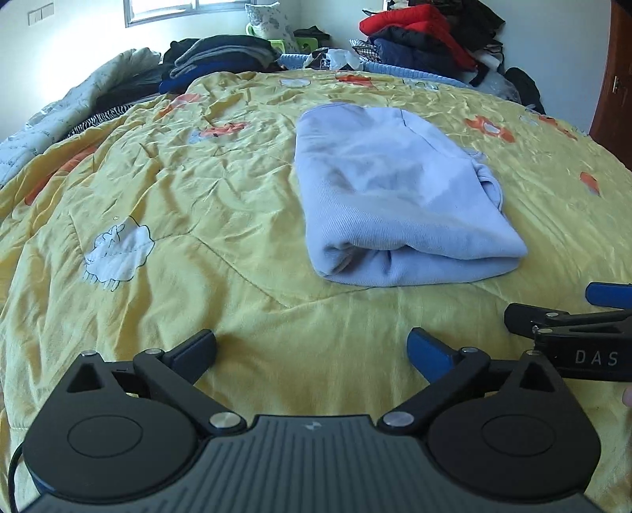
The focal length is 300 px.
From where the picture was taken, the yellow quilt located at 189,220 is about 0.214 metres away.
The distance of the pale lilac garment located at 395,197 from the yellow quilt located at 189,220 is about 0.152 metres.
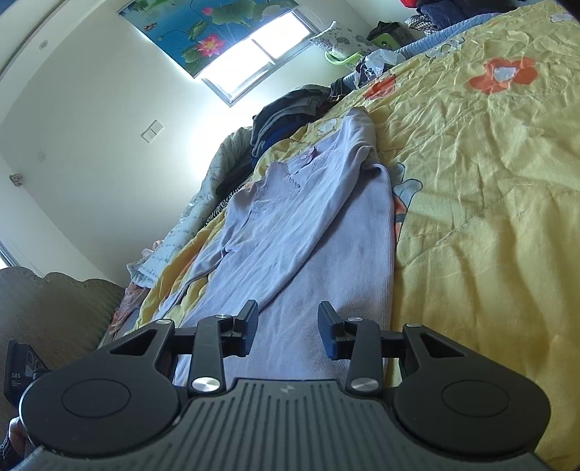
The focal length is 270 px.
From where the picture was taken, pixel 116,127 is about 1.719 metres away.
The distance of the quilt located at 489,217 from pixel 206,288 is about 0.366 metres.
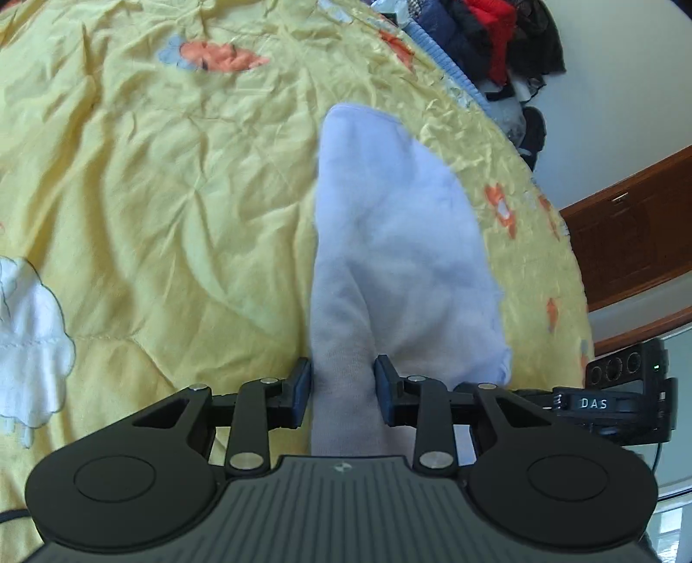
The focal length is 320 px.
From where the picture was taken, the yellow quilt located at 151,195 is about 0.134 metres away.
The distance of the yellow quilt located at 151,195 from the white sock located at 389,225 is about 0.145 metres.
